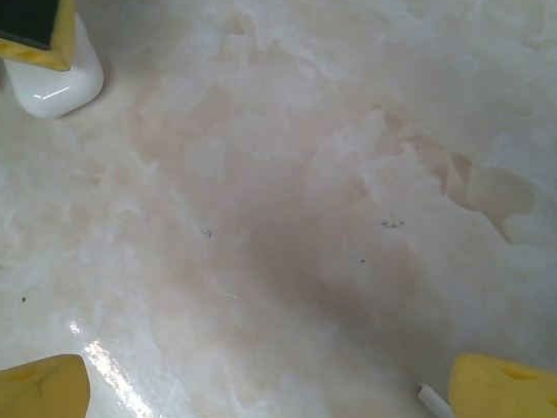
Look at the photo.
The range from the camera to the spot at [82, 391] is 8.9 cm.
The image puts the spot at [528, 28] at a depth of 19.9 cm.
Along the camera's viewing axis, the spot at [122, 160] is 20.2 cm out.
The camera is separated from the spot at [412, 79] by 19.8 cm.
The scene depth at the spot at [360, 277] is 17.8 cm.
